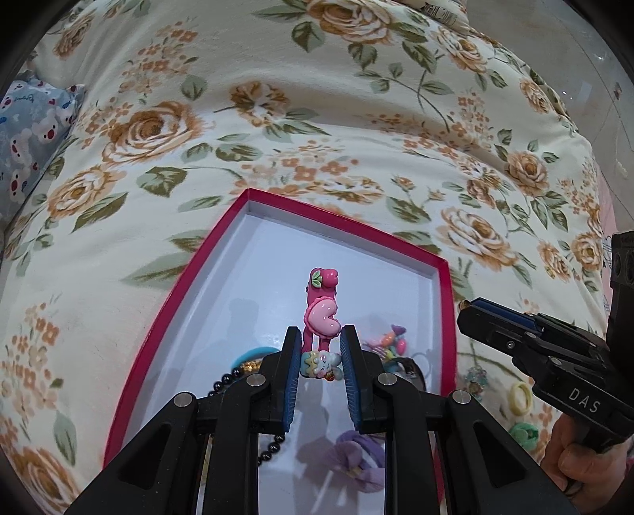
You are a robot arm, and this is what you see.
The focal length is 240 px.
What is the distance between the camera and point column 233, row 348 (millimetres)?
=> 159 millimetres
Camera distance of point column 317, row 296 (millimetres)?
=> 132 millimetres
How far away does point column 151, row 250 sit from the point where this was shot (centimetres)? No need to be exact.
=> 19 centimetres
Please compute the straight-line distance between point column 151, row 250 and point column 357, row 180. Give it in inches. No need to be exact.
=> 10 inches
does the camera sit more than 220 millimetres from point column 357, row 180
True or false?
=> true
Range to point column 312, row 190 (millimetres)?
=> 292 millimetres
